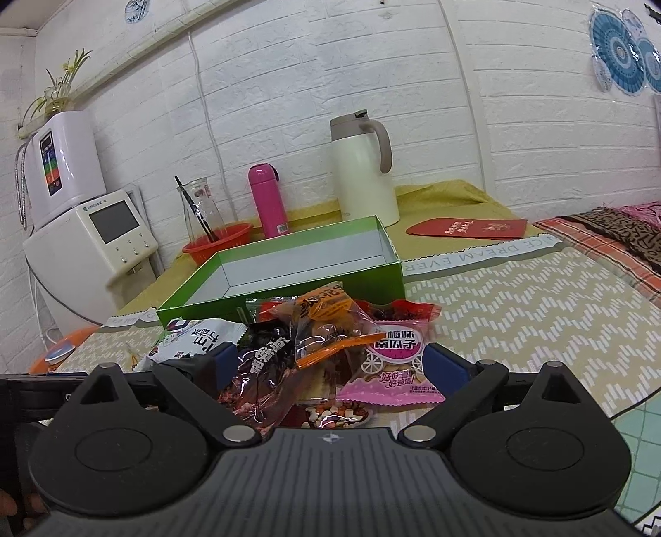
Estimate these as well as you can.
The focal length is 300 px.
depth from camera for the spot at (x=422, y=11)
55.3 centimeters

Not the pixel distance, the real one: how far is the spot at (x=422, y=11) from the spot at (x=425, y=247)?
62.6 centimeters

When you look at this picture and think about how far things are from the camera, which would you say is nearer, the spot at (x=274, y=86) or the spot at (x=425, y=247)?
The spot at (x=425, y=247)

The spot at (x=253, y=164) closer than 40 centimeters to the lens? (Y/N)
N

Is the spot at (x=159, y=113) in excess of 29 centimeters from the lens? (Y/N)
Y

How far from the camera would you say the spot at (x=394, y=52) is?
61.0 centimeters

